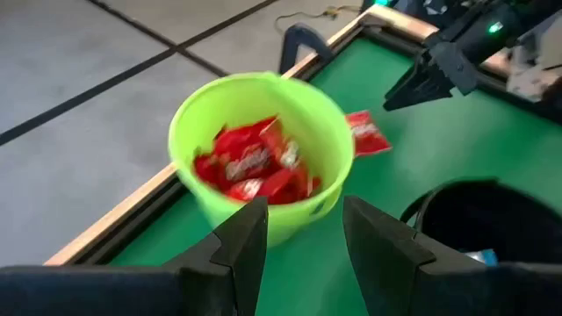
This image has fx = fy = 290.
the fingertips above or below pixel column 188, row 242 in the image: Above.
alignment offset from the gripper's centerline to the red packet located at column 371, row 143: Right by 4.4 in, then down by 2.2 in.
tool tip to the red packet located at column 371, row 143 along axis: 11.1 in.
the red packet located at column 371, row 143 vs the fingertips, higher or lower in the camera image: Higher.
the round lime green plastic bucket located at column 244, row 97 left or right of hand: Left.
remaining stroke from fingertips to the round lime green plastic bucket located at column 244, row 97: 7.6 in.
